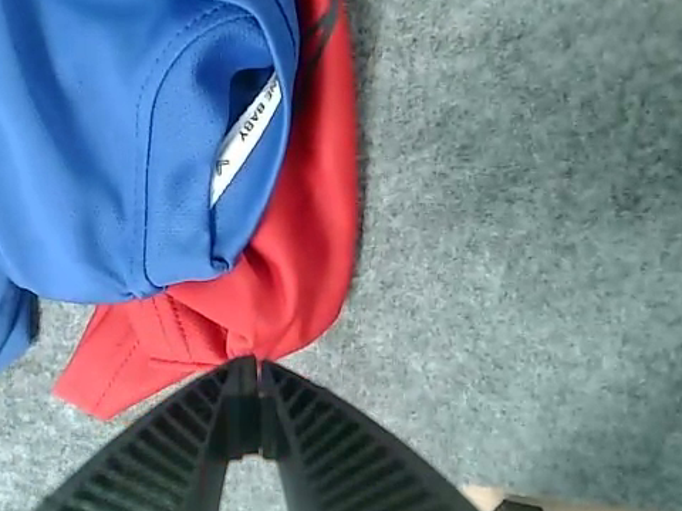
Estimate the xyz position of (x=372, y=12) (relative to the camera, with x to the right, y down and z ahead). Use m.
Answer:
(0.010, -0.080, 0.214)

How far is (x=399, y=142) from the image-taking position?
218mm

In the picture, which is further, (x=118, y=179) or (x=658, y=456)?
(x=658, y=456)

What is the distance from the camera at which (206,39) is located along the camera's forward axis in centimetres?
17.1

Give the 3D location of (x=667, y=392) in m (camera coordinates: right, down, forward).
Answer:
(0.107, 0.045, 0.219)

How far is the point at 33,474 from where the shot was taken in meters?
0.252

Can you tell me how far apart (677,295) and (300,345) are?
12.2 centimetres

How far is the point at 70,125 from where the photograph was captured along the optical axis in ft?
0.582

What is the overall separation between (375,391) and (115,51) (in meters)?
0.140

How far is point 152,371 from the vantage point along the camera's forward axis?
22.8cm

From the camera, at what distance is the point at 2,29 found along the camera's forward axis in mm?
167

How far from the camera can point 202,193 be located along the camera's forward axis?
18.5 centimetres

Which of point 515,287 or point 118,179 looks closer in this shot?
point 118,179

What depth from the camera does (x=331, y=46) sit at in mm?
191

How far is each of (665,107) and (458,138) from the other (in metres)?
0.063

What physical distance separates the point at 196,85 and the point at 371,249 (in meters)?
0.083

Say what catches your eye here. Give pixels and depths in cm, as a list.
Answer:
- blue shirt [57, 107]: 17.6 cm
- red shirt [314, 247]: 20.5 cm

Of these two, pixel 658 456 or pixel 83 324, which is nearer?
pixel 658 456
